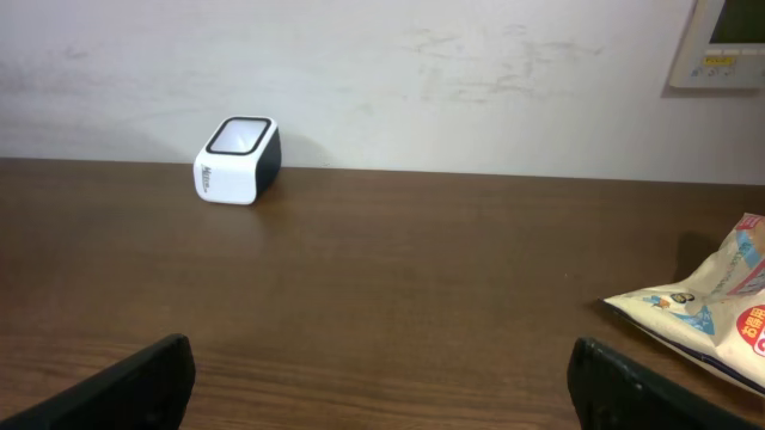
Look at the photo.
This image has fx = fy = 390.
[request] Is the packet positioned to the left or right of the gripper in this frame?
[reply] Right.
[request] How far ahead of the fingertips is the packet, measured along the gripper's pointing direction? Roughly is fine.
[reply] 17 centimetres.
